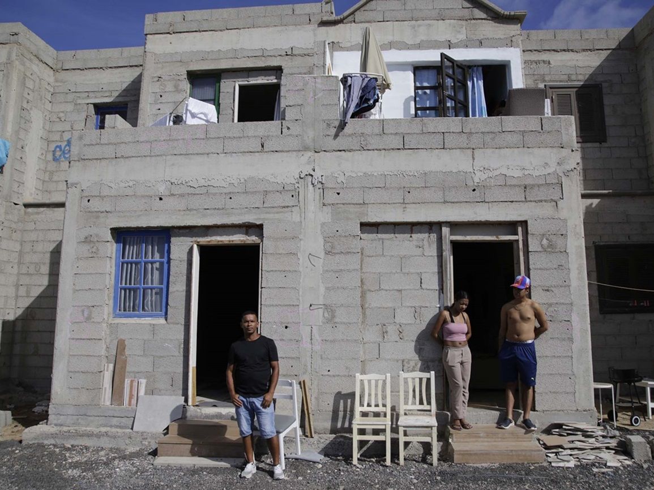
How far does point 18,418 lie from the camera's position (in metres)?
8.89

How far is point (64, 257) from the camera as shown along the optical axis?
24.3 feet

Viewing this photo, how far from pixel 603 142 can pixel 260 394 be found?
8.92 m

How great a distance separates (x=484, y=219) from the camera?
6744 millimetres

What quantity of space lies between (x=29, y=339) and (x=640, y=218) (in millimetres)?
12684

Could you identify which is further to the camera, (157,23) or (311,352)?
(157,23)

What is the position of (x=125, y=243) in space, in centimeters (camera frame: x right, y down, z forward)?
(-295, -3, 747)

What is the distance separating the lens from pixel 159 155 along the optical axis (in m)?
7.44

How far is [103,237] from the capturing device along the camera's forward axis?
7350 millimetres

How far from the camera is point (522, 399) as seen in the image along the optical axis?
20.9 feet

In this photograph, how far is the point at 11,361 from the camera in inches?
420

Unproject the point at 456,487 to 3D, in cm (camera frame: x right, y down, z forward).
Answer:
(133, 249, 513)

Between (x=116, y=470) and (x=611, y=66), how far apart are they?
1169cm

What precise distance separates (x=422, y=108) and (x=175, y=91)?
5.34 metres

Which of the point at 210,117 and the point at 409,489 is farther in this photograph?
the point at 210,117

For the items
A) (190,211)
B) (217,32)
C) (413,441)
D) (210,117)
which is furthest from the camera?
(217,32)

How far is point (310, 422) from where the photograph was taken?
6469 millimetres

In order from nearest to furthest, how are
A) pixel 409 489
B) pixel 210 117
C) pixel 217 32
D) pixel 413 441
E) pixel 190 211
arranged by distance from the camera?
1. pixel 409 489
2. pixel 413 441
3. pixel 190 211
4. pixel 210 117
5. pixel 217 32

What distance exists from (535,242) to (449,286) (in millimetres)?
1284

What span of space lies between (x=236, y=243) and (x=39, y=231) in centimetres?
635

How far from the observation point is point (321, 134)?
7173 mm

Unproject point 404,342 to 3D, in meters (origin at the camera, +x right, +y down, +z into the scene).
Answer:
(1.03, 1.29, 6.67)

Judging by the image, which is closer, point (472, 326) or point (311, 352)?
point (311, 352)
